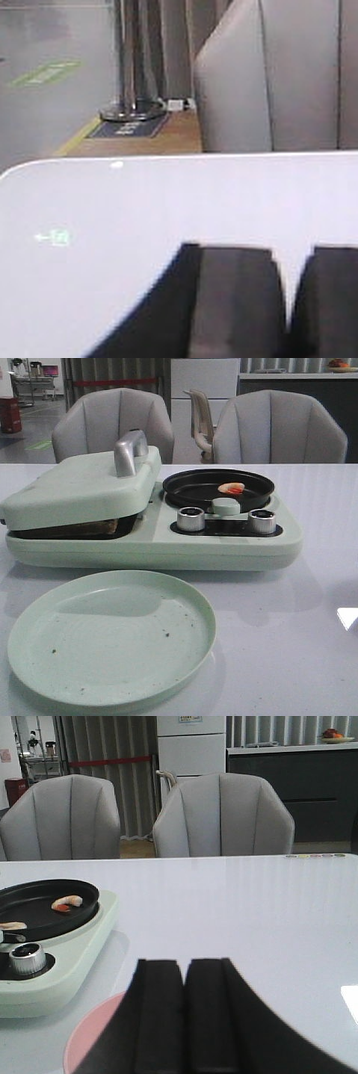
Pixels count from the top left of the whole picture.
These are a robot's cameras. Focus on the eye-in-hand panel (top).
Out of the spot at [48, 183] and the spot at [269, 83], closest to the camera is the spot at [48, 183].
Looking at the spot at [220, 53] and the spot at [84, 334], the one further back is the spot at [220, 53].
The actual distance between the spot at [341, 286] and the spot at [229, 118] is close to 1.4 m.
From the viewpoint of this photo, the spot at [341, 286] is 0.1 m away.
From where the picture was taken, the spot at [355, 41] is about 1.5 m away.
The spot at [229, 118] is at a depth of 1.5 m.
